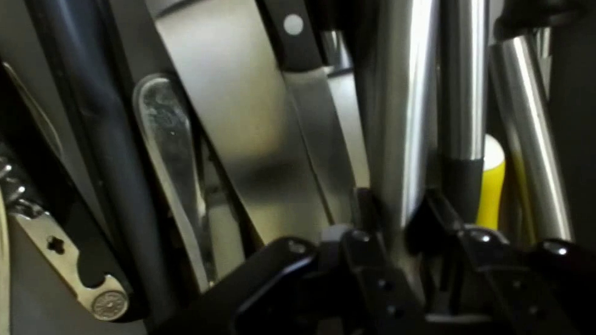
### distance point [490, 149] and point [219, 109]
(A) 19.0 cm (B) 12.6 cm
B

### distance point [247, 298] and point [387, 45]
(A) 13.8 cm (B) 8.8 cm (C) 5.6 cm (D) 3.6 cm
B

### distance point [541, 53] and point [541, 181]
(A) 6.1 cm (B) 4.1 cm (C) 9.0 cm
A

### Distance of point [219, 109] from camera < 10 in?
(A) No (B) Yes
B

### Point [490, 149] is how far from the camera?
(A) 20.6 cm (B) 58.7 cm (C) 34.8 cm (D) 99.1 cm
A

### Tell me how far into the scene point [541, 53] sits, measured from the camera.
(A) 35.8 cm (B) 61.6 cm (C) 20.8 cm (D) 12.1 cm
C

